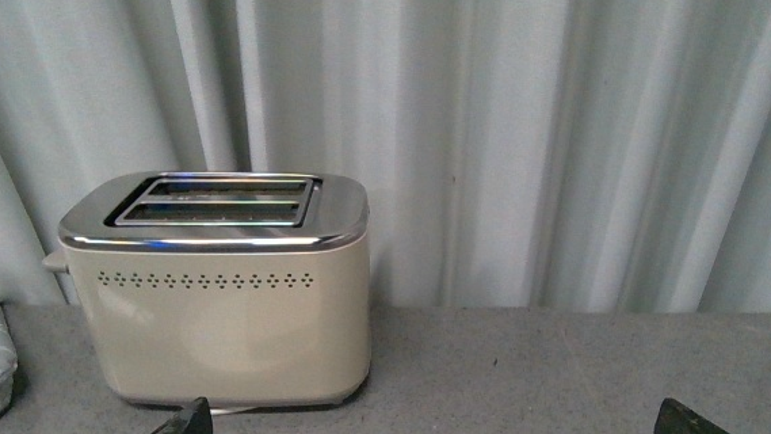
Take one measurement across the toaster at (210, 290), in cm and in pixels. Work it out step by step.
Physical size: about 23.7 cm
Edges: (76, 290), (367, 290)
Size in pixels = 367 - 76 = 291 px
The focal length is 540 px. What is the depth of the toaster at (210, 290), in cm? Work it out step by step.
Distance = focal length * physical size / size in pixels = 540 * 23.7 / 291 = 44.0 cm
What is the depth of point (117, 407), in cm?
51.0
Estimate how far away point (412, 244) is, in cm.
65.4
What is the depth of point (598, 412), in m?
0.505
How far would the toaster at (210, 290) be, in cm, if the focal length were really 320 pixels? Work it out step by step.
Distance = focal length * physical size / size in pixels = 320 * 23.7 / 291 = 26.1 cm
